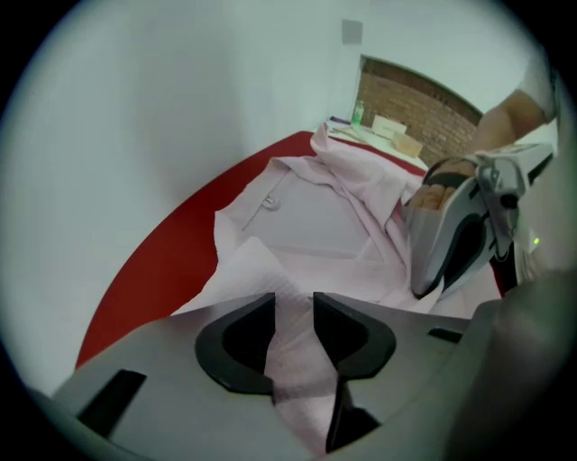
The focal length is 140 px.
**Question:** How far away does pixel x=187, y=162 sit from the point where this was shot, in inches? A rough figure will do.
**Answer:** roughly 7 in

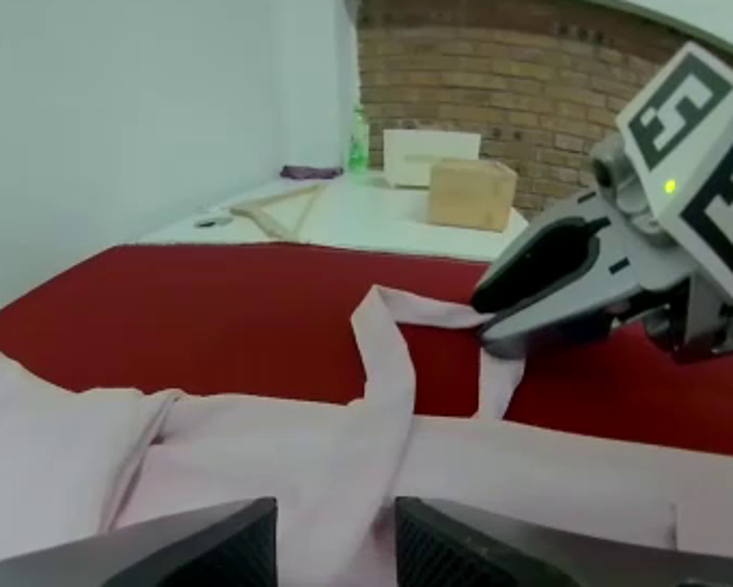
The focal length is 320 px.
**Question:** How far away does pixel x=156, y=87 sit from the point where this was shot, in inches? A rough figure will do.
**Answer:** roughly 19 in

